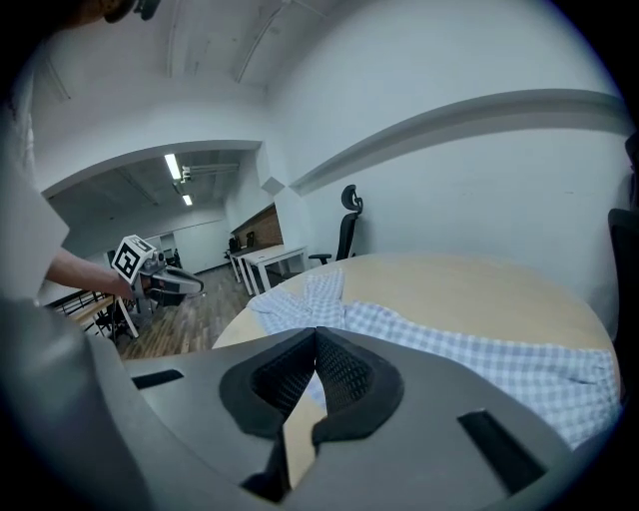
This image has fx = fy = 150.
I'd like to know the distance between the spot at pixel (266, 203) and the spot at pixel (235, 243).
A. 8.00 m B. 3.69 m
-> B.
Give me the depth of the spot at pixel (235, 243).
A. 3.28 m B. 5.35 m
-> B.
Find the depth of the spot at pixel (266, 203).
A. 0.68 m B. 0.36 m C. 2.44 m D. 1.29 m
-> C.
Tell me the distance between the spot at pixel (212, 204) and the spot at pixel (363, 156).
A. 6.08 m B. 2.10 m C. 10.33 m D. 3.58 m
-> A.
